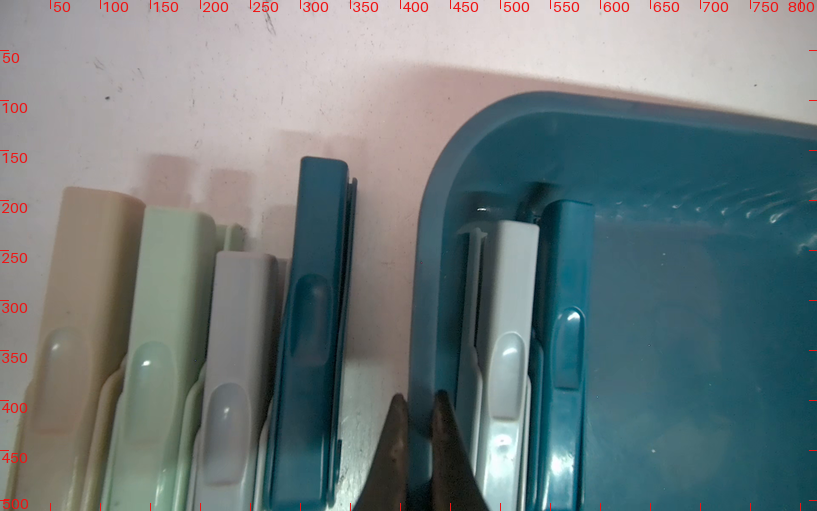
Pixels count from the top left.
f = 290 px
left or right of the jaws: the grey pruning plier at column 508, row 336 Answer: right
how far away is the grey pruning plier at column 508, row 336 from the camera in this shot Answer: around 13.2 cm
